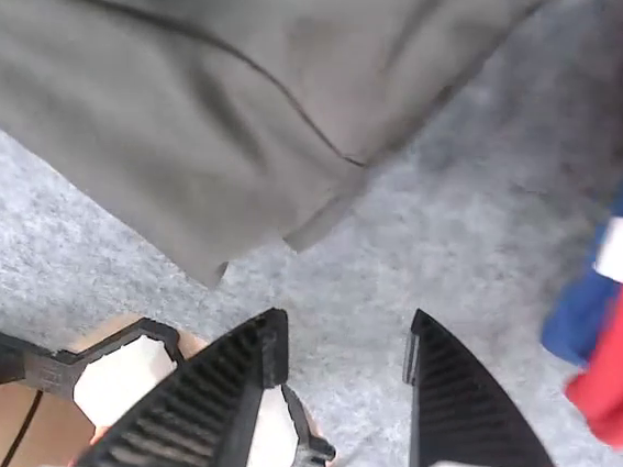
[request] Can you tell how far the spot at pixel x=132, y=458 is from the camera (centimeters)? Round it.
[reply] 8
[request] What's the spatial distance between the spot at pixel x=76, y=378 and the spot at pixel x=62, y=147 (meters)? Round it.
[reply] 0.14
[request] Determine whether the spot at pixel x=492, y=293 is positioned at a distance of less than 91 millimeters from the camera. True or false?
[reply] false
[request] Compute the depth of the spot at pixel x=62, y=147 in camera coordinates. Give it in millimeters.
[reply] 165
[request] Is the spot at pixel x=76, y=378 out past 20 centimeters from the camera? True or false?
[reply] true
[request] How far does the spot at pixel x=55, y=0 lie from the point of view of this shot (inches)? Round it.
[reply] 5
